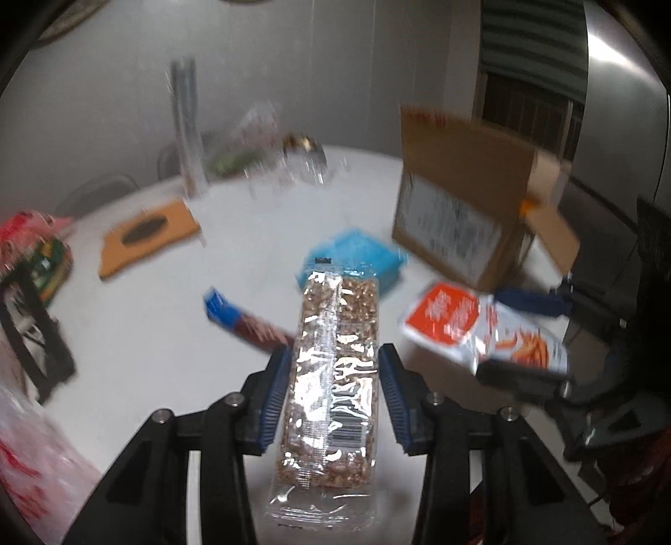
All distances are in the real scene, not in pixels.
How far are pixel (196, 422) and pixel (215, 228) from each other? 34.9 cm
If you measured from the camera, would pixel (215, 228) or pixel (300, 414) be closer? Pixel (300, 414)
How far is pixel (196, 422) from me, looking through this camera? 6.9 cm
From this vantage point, how far off is pixel (348, 273)? 15.2 cm
Please give distance of pixel (353, 346) from pixel (348, 273). 4.6 cm
